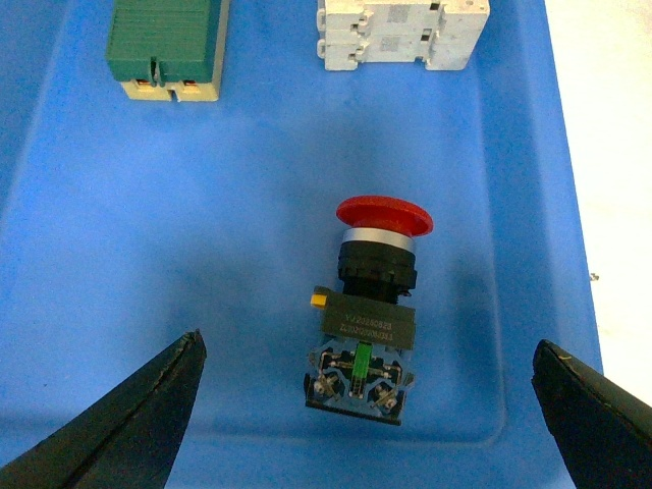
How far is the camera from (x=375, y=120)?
200mm

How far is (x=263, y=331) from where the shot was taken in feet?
0.549

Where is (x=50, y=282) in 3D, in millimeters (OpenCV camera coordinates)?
(-118, 14, 172)

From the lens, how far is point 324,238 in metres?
0.180

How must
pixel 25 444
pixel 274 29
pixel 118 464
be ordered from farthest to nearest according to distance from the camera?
pixel 274 29, pixel 25 444, pixel 118 464

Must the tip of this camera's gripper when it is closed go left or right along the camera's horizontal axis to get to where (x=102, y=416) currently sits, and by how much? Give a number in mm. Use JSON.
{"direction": "left", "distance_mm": 48}

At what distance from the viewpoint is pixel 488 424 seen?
15.5 centimetres

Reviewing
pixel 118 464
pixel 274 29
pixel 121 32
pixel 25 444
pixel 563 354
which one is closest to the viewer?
pixel 118 464

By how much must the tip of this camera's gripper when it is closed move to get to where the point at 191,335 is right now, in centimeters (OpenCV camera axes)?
(-4.1, -0.1, -0.6)

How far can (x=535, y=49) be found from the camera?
178mm

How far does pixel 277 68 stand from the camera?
20.9 centimetres

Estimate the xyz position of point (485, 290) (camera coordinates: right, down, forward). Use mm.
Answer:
(68, 17, 174)

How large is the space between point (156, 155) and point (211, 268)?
2.52 inches

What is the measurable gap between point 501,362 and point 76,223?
0.630 ft

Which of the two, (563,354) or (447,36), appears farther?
(447,36)

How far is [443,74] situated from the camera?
21.0 cm

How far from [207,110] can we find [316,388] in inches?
5.67

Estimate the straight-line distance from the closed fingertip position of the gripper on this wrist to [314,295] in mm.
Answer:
44

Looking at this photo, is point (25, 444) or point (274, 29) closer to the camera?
point (25, 444)

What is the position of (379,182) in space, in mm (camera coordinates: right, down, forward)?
(25, -31, 189)

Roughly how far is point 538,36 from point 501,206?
0.260 ft

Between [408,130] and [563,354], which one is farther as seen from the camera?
[408,130]

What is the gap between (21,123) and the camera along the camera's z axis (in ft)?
0.610

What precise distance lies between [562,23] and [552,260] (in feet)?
0.526

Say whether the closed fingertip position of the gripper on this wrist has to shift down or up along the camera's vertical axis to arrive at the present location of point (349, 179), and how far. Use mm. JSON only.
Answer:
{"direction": "up", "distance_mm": 54}

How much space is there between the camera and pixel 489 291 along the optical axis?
173 millimetres

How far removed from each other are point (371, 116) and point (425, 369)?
0.397 feet
